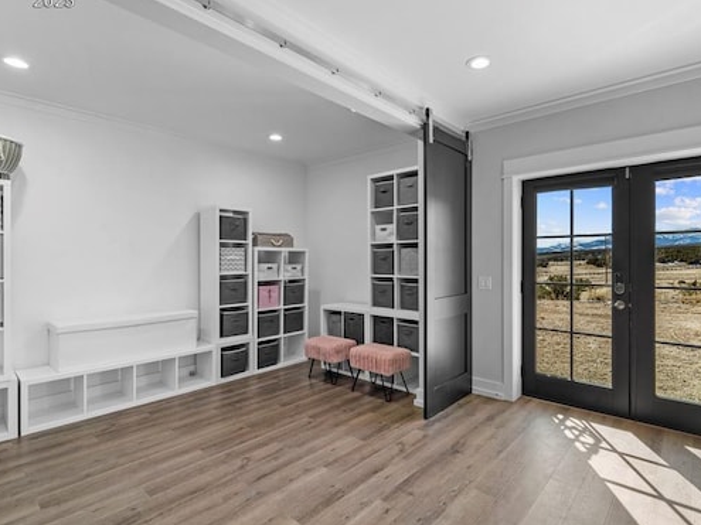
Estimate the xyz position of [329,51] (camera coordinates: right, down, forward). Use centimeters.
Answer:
(-12, -132, 253)

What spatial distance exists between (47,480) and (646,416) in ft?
13.7

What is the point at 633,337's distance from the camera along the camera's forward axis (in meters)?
2.97

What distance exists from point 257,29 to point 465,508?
9.06 ft

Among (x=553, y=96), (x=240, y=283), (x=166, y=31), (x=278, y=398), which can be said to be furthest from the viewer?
(x=240, y=283)

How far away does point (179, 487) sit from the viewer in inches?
96.3

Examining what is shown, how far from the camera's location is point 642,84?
279 cm

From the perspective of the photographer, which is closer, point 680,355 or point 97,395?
point 680,355

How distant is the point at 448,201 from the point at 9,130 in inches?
149

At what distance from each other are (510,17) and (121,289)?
413 cm

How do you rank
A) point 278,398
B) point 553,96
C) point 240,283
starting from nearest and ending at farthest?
point 553,96 < point 278,398 < point 240,283

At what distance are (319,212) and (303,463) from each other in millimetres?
3725

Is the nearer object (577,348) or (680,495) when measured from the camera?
(680,495)

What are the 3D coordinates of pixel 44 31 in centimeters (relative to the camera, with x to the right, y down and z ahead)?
(-183, -140, 263)

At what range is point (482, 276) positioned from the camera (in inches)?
148

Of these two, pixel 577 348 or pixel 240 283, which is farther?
pixel 240 283

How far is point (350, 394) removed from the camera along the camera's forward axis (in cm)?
395

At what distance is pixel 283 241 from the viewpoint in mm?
5154

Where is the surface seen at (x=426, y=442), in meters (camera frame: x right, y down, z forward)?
(0.57, 1.31, 2.86)

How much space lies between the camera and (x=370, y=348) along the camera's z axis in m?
3.97

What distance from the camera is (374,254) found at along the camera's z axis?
173 inches

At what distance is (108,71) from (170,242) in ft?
6.20

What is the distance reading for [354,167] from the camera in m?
5.32
